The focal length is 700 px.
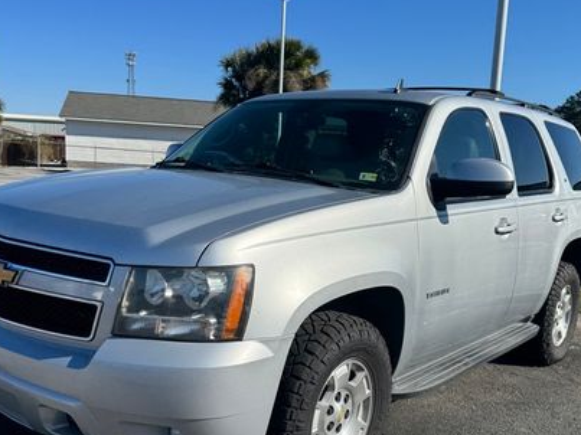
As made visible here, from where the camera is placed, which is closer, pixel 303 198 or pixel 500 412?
pixel 303 198

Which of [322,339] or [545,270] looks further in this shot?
[545,270]

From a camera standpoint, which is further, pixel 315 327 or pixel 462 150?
pixel 462 150

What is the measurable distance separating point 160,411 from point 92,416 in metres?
0.28

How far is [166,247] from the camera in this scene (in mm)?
2546

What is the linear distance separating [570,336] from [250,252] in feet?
13.4

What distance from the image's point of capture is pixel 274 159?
157 inches

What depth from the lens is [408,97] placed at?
411cm

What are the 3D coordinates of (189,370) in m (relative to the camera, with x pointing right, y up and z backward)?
(-0.35, -0.54, -2.42)

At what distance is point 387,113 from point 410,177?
0.61m

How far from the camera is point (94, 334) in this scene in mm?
2549

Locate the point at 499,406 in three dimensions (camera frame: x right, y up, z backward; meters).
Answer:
(1.40, -1.27, -4.61)

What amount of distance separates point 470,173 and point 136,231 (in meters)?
1.74

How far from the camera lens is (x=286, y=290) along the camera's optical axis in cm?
268

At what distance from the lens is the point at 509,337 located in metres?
4.68

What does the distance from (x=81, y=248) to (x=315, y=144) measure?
5.61ft

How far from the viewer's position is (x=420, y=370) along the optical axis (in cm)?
376

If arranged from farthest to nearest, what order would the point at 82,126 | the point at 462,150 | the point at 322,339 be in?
the point at 82,126
the point at 462,150
the point at 322,339

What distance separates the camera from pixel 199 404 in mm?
2438

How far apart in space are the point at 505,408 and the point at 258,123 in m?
2.48

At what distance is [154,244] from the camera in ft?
8.40

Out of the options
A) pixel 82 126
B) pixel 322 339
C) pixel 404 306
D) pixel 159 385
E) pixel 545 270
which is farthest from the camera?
pixel 82 126

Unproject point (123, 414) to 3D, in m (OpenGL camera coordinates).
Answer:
(-0.60, -0.71, -2.46)
